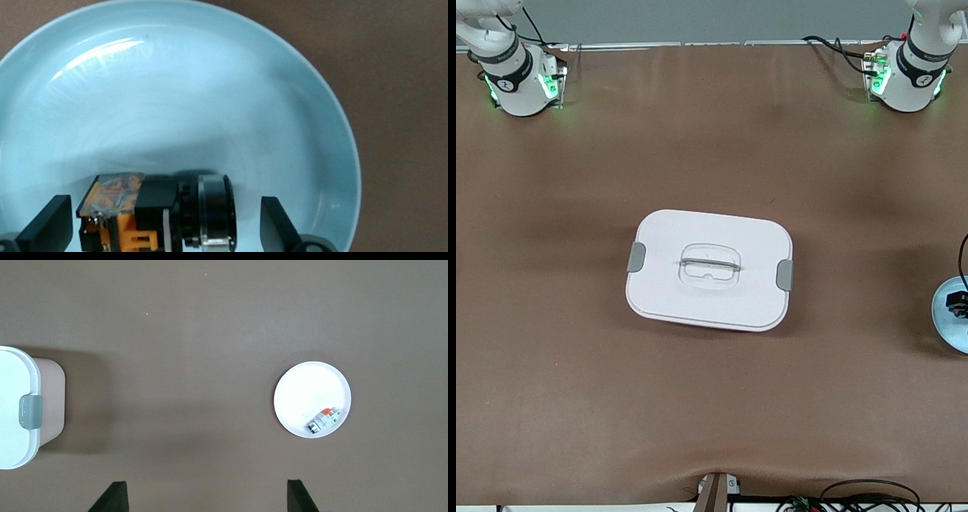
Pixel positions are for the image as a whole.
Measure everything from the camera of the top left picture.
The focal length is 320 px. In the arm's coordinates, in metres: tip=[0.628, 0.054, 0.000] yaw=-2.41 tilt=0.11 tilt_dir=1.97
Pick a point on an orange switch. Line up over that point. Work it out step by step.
Orange switch: at (154, 221)
Spot straight below the gripper: (166, 213)
Error right in the image ~ -0.002 m
Error up in the image ~ 0.015 m (measured in the arm's xy plane; from this camera angle, the point appears below the landing spot)
Image right, in the arm's axes = (cos(yaw), sin(yaw)) = (cos(-2.41), sin(-2.41)) = (-0.744, -0.668)
Image up, in the arm's axes = (-sin(yaw), cos(yaw)) = (0.668, -0.744)
Move = error right * image right + error up * image up = -0.002 * (-0.744, -0.668) + 0.015 * (0.668, -0.744) = (0.012, -0.010) m
New position = tip + move = (0.628, 0.054) + (0.012, -0.010) = (0.640, 0.044) m
Length of the move = sqrt(0.012**2 + (-0.010)**2) = 0.016 m
Already lined up (within 0.02 m)? 0.016 < 0.02, so yes
